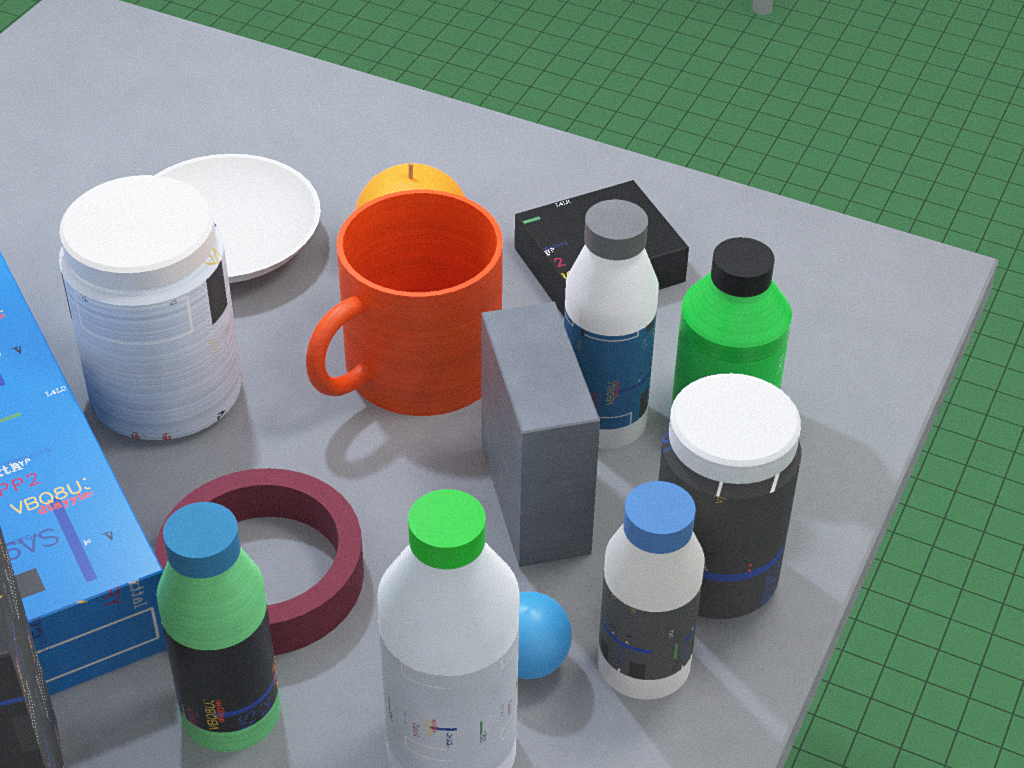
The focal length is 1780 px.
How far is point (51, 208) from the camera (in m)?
1.068
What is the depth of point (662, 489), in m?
0.766
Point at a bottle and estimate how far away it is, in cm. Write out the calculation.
Pixel: (651, 593)
Edge pixels: (603, 584), (699, 596)
Apparent size = sqrt((699 - 603)^2 + (596 - 584)^2) = 97 px
Physical size ≈ 4.2 cm
Depth = focal length * physical size / apparent size = 1780 * 4.2 / 97 = 77.1 cm
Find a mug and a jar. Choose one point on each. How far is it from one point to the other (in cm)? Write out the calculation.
Mug: pixel (412, 330), depth ≈ 90.4 cm
Jar: pixel (150, 307), depth ≈ 86.1 cm
Gap in the image plane ≈ 12.4 cm
Depth gap = 90.4 - 86.1 = 4.3 cm
Straight-line distance = sqrt(gap in the image plane^2 + depth gap^2) = sqrt(12.4^2 + 4.3^2) = 13.1 cm
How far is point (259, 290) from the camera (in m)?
1.018
